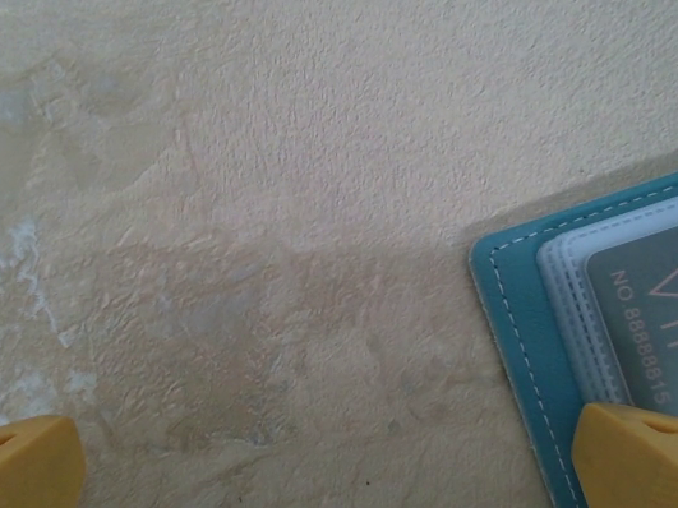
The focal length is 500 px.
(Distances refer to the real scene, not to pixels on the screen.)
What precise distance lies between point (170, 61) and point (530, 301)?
87 millimetres

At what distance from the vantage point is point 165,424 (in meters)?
0.10

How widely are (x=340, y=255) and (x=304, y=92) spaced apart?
0.114 feet

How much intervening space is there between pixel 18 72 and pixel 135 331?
0.06 m

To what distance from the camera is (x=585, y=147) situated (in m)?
0.10

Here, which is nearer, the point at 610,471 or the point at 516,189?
the point at 610,471

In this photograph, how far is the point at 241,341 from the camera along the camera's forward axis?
0.328ft

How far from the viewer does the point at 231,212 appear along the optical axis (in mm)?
101

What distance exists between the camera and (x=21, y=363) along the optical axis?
0.10 meters

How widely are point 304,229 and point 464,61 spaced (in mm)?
48

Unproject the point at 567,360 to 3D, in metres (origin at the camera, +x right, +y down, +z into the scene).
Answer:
(0.043, 0.020, 0.094)

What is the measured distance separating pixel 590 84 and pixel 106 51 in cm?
10.2

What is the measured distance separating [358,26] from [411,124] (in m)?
0.02

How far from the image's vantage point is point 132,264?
0.10m

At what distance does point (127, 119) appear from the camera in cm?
10.2

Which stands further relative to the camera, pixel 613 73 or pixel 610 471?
pixel 613 73

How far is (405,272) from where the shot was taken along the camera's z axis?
102 millimetres

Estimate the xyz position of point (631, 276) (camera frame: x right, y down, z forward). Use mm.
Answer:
(53, 4, 93)

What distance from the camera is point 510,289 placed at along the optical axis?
0.318 ft

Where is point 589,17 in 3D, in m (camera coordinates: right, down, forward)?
(0.053, -0.050, 0.106)
